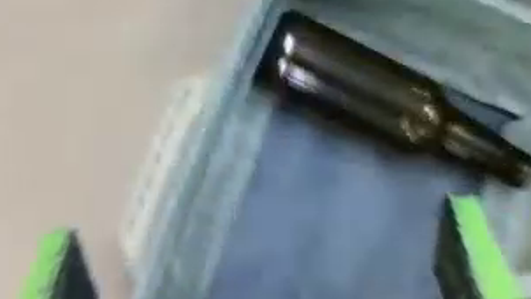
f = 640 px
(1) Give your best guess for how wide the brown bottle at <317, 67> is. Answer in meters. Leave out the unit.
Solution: 0.045
